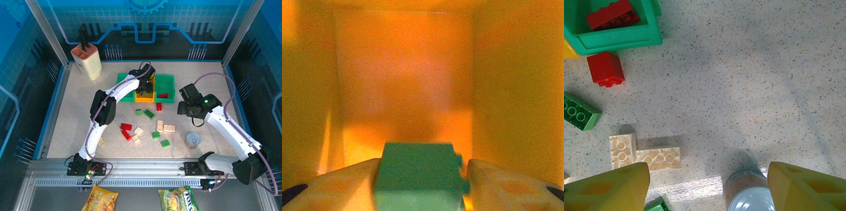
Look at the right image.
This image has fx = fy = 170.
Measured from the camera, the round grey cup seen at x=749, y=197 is 8 inches away.
